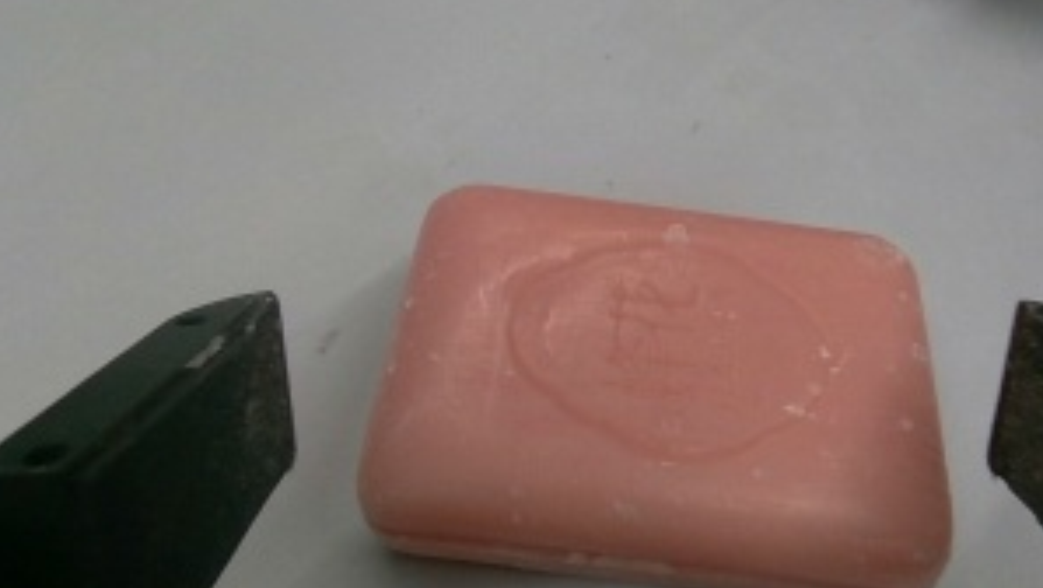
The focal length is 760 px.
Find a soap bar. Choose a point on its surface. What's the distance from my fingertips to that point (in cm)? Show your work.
Where the fingertips would meet: at (628, 334), depth ~ 11.4 cm
Soap bar: at (659, 414), depth ~ 9.9 cm
Ahead = object depth - fingertip depth = 9.9 - 11.4 = -1.5 cm
Right of the fingertips ~ 0.3 cm
Down from the fingertips ~ 0.9 cm
Total distance = sqrt(ahead**2 + right**2 + down**2) = sqrt((-1.5)**2 + 0.3**2 + 0.9**2) = 1.8 cm
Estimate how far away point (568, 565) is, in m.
0.101
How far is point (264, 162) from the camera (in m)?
0.149
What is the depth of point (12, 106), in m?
0.151
